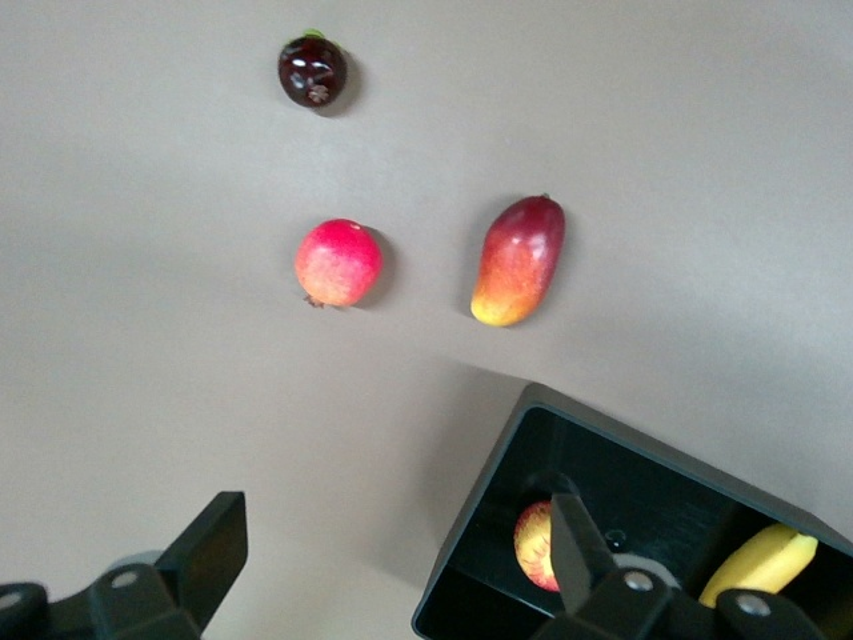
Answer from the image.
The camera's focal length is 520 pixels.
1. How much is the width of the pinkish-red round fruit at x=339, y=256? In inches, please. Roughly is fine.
3
